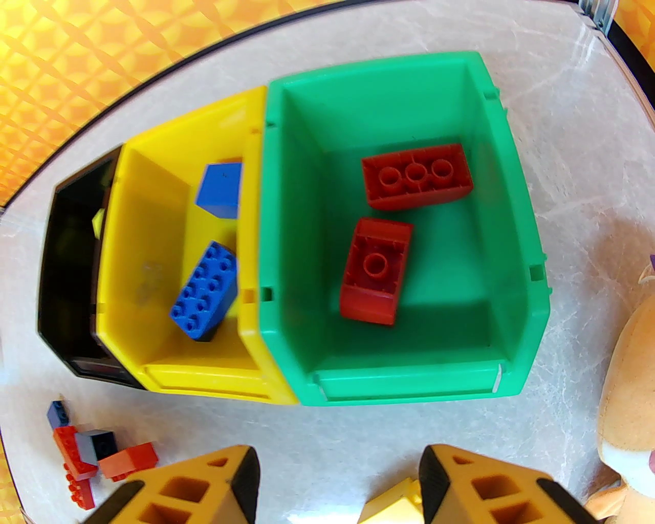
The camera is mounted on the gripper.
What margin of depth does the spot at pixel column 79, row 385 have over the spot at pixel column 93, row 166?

about 2.9 in

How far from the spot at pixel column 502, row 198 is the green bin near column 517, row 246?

about 1.0 in

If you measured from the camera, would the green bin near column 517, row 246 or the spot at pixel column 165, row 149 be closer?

the green bin near column 517, row 246

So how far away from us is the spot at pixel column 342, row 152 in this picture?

about 9.1 in

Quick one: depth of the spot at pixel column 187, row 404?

about 9.5 in

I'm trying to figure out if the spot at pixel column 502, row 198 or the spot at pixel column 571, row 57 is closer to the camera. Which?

the spot at pixel column 502, row 198

